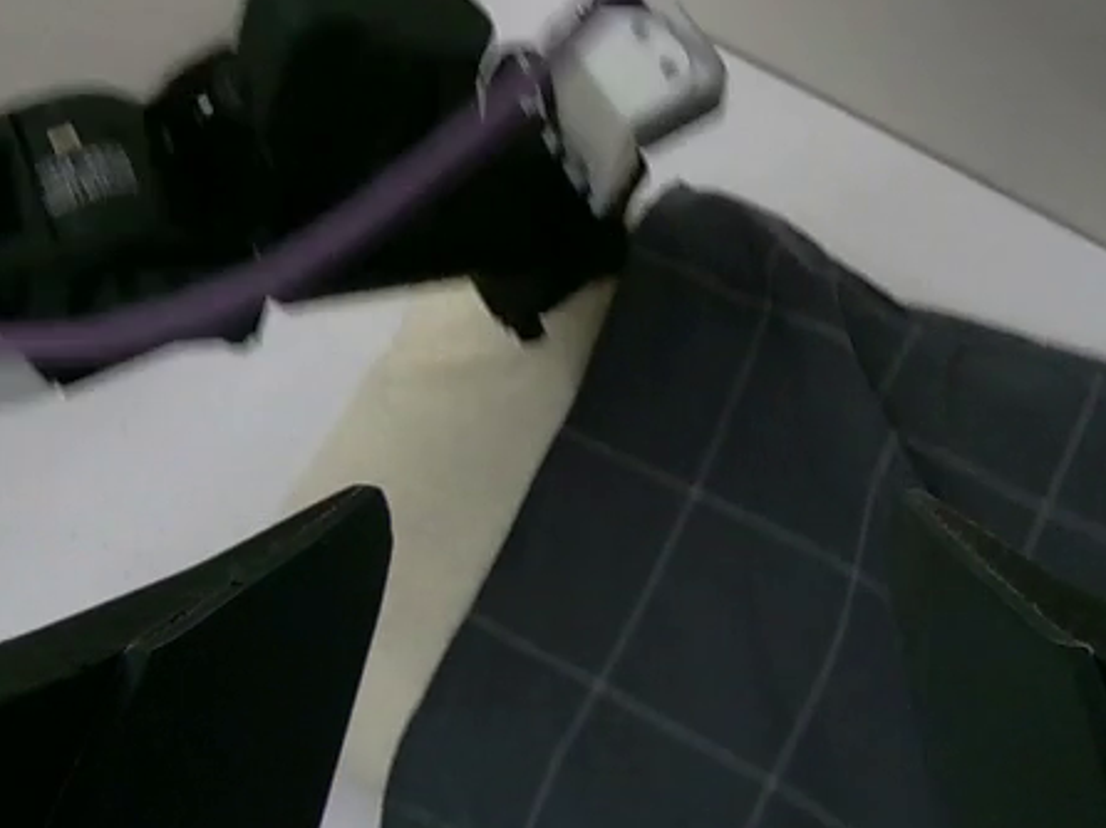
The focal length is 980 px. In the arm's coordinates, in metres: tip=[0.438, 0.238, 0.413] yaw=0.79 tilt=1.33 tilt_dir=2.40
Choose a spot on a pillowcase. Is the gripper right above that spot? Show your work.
Pillowcase: pixel (774, 616)
Going straight down, the gripper lands at: (762, 744)
Offset right in the picture: about 0.008 m
Offset up in the picture: about 0.054 m
Picture right, in the arm's axes = (cos(yaw), sin(yaw)) = (cos(0.79), sin(0.79)) = (0.704, 0.710)
Picture up, in the arm's axes = (-sin(yaw), cos(yaw)) = (-0.710, 0.704)
Move = offset right * picture right + offset up * picture up = 0.008 * (0.704, 0.710) + 0.054 * (-0.710, 0.704) = (-0.033, 0.044) m
Goal = tip + move = (0.438, 0.238) + (-0.033, 0.044) = (0.405, 0.282) m
Length of the move = sqrt((-0.033)^2 + 0.044^2) = 0.055 m
Lined up (within 0.02 m)? 0.055 >= 0.02, so no
